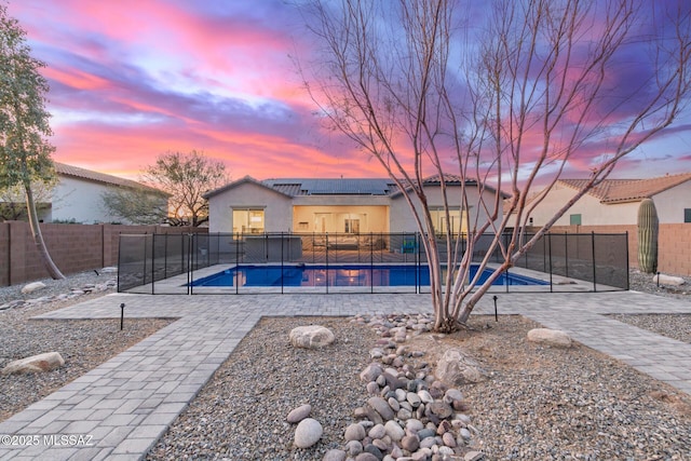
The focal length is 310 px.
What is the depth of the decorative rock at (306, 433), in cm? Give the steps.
Edges: (308, 417), (308, 448)
Real span ≈ 21.6 cm
Span in pixels = 448 − 417 = 31 px
Distance from the camera = focal length × real span / span in pixels = 310 × 21.6 / 31 = 216.0 cm
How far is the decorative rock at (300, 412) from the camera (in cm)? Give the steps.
Edges: (286, 420), (311, 406)
Real span ≈ 22.9 cm
Span in pixels = √((311 − 286)² + (420 − 406)²) = 29 px
Distance from the camera = focal length × real span / span in pixels = 310 × 22.9 / 29 = 244.8 cm
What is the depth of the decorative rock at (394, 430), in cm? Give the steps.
Edges: (386, 422), (402, 438)
Real span ≈ 17.5 cm
Span in pixels = √((402 − 386)² + (438 − 422)²) = 23 px
Distance from the camera = focal length × real span / span in pixels = 310 × 17.5 / 23 = 235.9 cm
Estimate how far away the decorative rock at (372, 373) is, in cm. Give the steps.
Edges: (362, 381), (380, 364)
Real span ≈ 24.7 cm
Span in pixels = √((380 − 362)² + (381 − 364)²) = 25 px
Distance from the camera = focal length × real span / span in pixels = 310 × 24.7 / 25 = 306.3 cm
